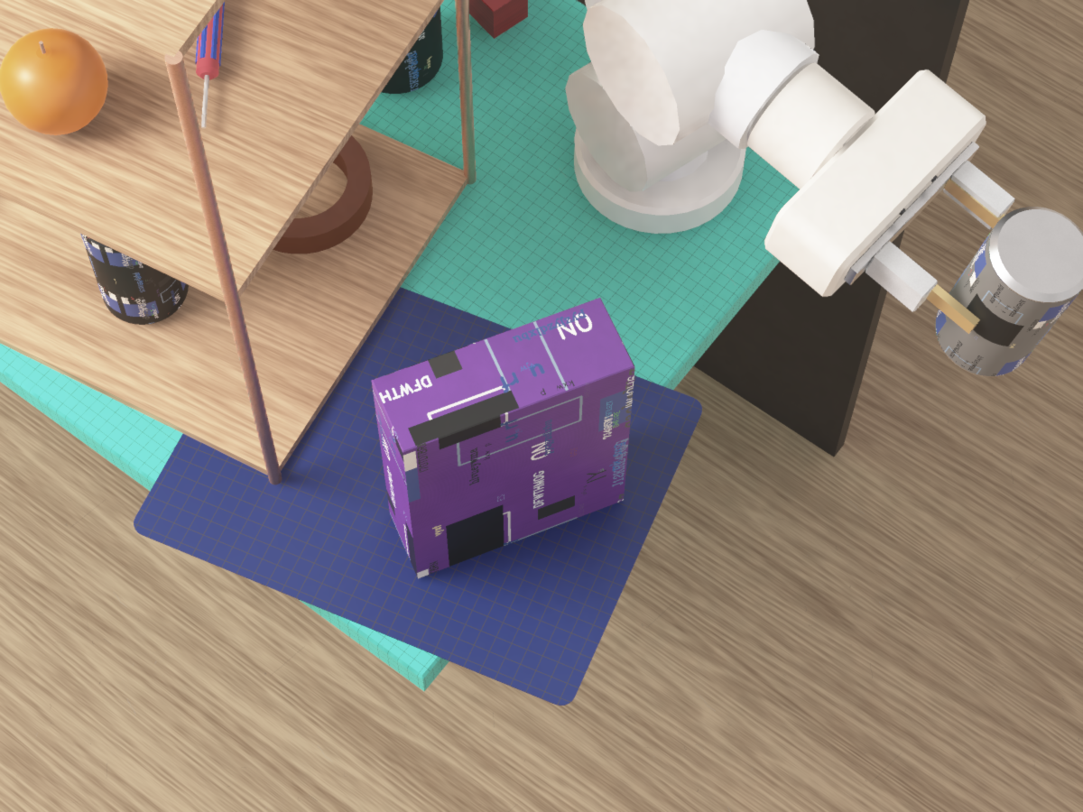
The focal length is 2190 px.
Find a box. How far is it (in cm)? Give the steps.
Position in the image: (505, 436)
Edges: (385, 482), (631, 393)
Apparent size = sqrt((631 - 385)^2 + (482 - 393)^2) = 262 px
Actual size ≈ 18.9 cm
Distance from the camera = focal length * actual size / apparent size = 2190 * 18.9 / 262 = 158.0 cm
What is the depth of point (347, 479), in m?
1.637
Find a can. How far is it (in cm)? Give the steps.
Position in the image: (1014, 290)
Edges: (970, 262), (1055, 321)
Apparent size = sqrt((1055 - 970)^2 + (321 - 262)^2) = 103 px
Actual size ≈ 6.4 cm
Distance from the camera = focal length * actual size / apparent size = 2190 * 6.4 / 103 = 136.1 cm
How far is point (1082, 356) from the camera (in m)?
2.519
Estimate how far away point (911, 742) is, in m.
2.304
